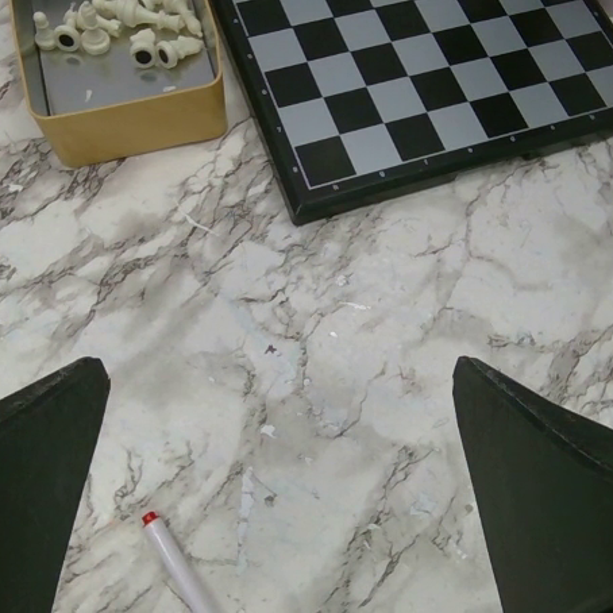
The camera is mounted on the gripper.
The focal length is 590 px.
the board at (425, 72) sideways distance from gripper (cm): right by 9.3
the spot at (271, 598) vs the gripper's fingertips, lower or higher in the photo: lower
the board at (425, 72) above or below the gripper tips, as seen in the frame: above
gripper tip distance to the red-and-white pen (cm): 19.5
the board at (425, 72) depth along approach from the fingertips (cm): 29.7
